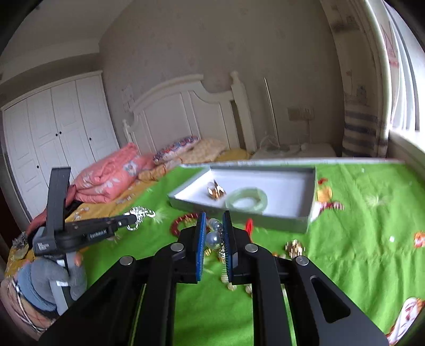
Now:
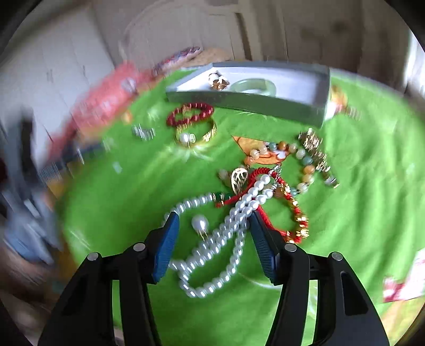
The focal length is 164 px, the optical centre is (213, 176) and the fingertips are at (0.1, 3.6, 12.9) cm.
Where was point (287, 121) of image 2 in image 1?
[276, 231]
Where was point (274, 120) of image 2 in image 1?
[265, 232]
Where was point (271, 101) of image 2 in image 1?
[263, 218]
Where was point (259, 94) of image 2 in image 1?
[252, 211]
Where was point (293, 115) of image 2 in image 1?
[281, 227]
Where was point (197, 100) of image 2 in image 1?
[198, 210]
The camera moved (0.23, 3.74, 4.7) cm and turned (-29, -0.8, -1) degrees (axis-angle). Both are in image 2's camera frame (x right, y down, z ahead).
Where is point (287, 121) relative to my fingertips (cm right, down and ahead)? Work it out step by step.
Match in image 1: (276, 231)
Lens distortion: too large to triangulate
Depth ≈ 18.7 cm
Right of the camera ≈ 9.4 cm
Down from the camera ≈ -7.0 cm
Offset = (right, down, depth) − fingertips = (9.4, -7.0, 18.7) − (0.1, 3.6, 12.9) = (9.3, -10.6, 5.8) cm
Is that point where the fingertips would close? no
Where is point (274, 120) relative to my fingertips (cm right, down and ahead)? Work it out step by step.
Match in image 1: (265, 232)
Lens distortion: too large to triangulate
Depth ≈ 19.3 cm
Right of the camera ≈ 7.8 cm
Down from the camera ≈ -7.1 cm
Offset = (right, down, depth) − fingertips = (7.8, -7.1, 19.3) − (0.1, 3.6, 12.9) = (7.7, -10.7, 6.4) cm
Is that point where the fingertips would close? no
